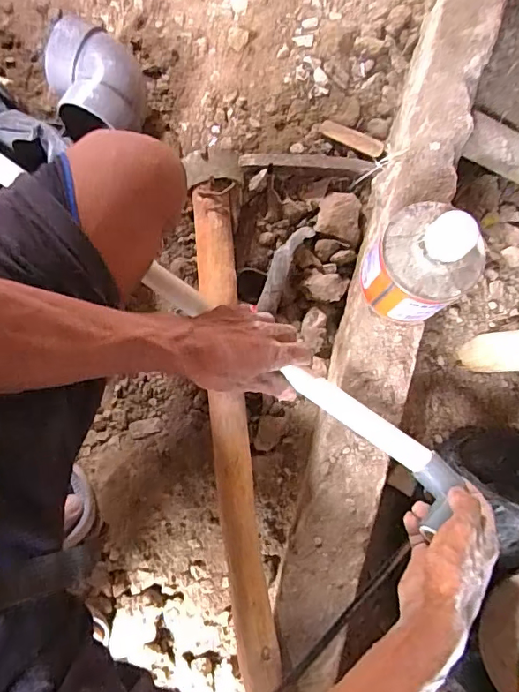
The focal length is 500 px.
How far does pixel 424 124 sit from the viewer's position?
61.4 centimetres

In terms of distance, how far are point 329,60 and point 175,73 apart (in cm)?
22.0

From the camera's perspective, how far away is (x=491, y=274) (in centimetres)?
64.8

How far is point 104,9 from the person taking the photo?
2.391 ft

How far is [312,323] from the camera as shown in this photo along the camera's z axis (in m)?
0.624

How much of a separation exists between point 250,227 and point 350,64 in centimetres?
29.5

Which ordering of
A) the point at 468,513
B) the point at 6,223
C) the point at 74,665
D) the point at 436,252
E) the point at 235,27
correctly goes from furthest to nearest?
the point at 235,27 > the point at 436,252 > the point at 468,513 > the point at 6,223 > the point at 74,665

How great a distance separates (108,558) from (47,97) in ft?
1.976

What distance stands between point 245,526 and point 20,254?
0.328 meters

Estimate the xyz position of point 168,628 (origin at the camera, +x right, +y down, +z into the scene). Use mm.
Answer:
(-99, 307, 544)

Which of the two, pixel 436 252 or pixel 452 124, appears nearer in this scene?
pixel 436 252

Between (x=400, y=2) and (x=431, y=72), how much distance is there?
0.210 metres

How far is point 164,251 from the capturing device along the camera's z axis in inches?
25.23

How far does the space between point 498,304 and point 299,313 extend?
256mm

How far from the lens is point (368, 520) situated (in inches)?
20.51

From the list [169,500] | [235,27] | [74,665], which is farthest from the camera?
[235,27]

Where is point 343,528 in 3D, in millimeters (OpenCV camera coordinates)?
(87, 188, 518)

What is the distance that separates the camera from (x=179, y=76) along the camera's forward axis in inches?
27.46

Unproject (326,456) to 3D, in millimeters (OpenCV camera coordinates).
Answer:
(71, 118, 532)

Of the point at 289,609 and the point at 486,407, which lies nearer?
the point at 289,609

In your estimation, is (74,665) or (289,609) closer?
(74,665)

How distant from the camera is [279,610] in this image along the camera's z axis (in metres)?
0.509

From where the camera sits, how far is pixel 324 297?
2.045 feet
